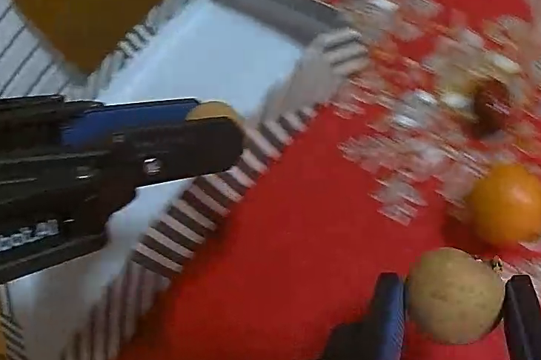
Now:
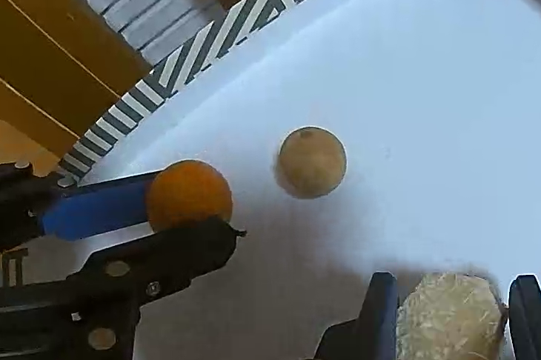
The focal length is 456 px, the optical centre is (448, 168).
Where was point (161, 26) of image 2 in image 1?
hidden
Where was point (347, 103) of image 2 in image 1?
[161, 89]
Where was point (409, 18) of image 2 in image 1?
[188, 44]
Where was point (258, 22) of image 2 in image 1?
[119, 67]
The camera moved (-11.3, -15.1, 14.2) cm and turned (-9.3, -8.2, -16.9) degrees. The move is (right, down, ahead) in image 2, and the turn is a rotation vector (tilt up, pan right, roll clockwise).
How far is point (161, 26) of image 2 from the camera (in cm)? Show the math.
In image 1: hidden, so can't triangulate
Depth by eye ~ 54.6 cm
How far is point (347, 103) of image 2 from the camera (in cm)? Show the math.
In image 1: (161, 89)
Lens distortion: too large to triangulate
Depth by eye ~ 18.8 cm
